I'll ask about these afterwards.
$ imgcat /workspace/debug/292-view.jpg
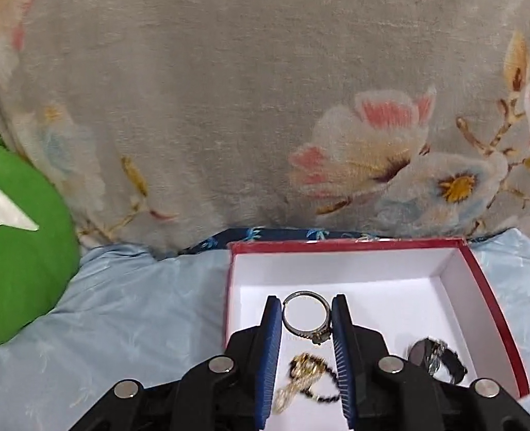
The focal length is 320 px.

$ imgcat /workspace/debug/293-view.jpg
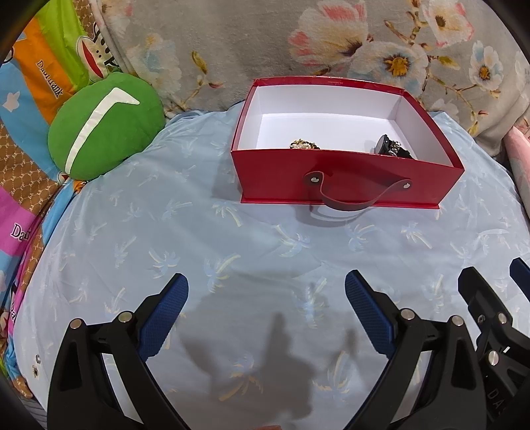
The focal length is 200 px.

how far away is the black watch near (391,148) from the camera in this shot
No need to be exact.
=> 29 centimeters
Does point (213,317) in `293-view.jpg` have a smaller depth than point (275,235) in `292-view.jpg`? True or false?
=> True
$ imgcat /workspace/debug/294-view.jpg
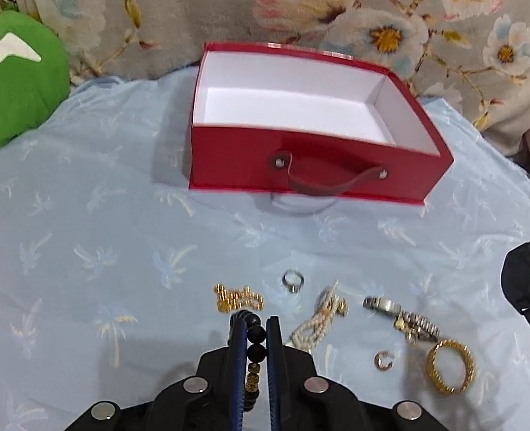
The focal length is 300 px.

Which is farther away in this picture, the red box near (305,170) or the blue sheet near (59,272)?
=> The red box
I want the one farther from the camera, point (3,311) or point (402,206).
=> Point (402,206)
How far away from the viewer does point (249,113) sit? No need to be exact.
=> 46 centimeters
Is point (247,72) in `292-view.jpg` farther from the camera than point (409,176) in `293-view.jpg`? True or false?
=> True
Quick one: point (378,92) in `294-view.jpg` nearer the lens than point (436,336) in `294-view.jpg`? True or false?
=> False
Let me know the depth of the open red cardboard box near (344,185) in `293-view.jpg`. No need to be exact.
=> 24 centimeters
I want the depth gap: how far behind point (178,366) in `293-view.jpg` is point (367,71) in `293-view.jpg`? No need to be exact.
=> 20 centimeters
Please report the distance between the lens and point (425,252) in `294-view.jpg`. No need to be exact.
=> 34 centimeters
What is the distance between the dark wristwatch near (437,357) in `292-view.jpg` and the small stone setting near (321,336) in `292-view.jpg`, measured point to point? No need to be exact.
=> 32 centimeters
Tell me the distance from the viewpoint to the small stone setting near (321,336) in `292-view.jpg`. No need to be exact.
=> 13 centimeters
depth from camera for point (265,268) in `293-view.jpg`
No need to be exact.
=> 22 centimeters
